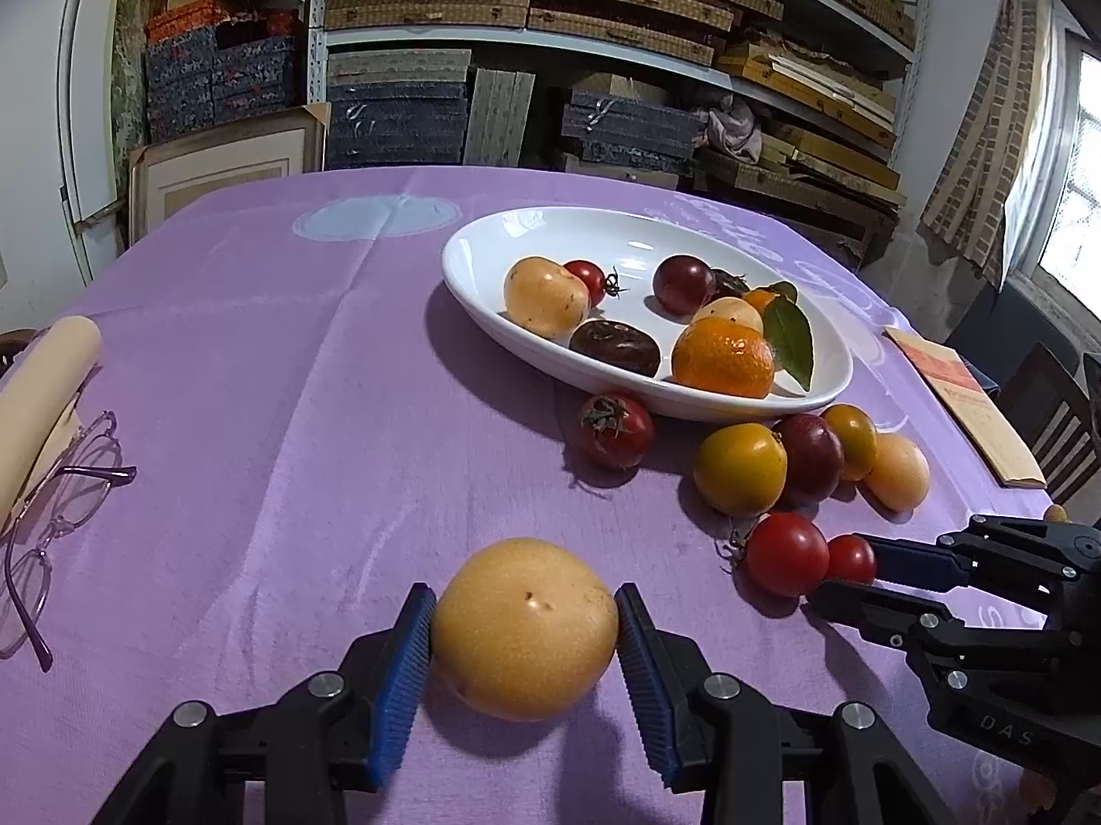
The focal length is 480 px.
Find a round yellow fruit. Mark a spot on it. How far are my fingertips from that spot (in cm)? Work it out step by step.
Where the fingertips would meet: pixel (526, 598), depth: about 13.1 cm
Round yellow fruit: pixel (523, 628), depth: about 9.4 cm
Ahead = object depth - fingertip depth = 9.4 - 13.1 = -3.7 cm
Right of the fingertips: about 0.0 cm
Down from the fingertips: about -0.3 cm
Straight-line distance = sqrt(ahead^2 + right^2 + down^2) = sqrt((-3.7)^2 + 0.0^2 + (-0.3)^2) = 3.7 cm
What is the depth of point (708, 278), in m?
0.264
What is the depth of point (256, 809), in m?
0.087
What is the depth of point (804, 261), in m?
0.500
